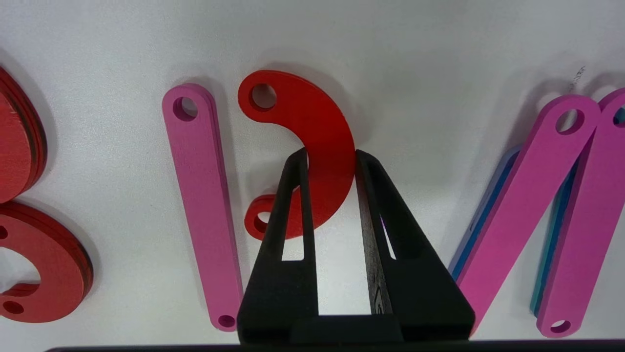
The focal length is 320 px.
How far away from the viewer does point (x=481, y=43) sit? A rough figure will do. 11 centimetres
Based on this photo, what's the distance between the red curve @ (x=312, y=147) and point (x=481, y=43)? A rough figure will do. 7 centimetres
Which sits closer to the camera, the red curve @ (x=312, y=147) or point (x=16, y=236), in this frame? The red curve @ (x=312, y=147)
